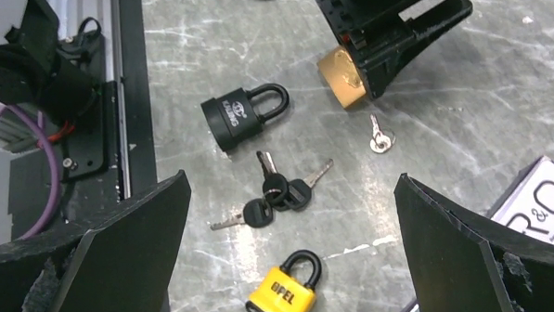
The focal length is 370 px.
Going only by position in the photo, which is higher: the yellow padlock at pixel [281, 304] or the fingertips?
In the photo, the fingertips appear higher than the yellow padlock at pixel [281, 304].

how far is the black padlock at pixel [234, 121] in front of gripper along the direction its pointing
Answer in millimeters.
The black padlock at pixel [234, 121]: 168 millimeters.

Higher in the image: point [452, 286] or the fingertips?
The fingertips are higher in the image.

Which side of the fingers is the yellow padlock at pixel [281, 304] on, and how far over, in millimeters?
12 millimeters to the left, approximately.

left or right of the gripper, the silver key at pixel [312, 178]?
Right, that's it.

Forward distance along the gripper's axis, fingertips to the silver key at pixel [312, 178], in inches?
Close to 4.7 inches.

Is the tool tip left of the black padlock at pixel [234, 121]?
no

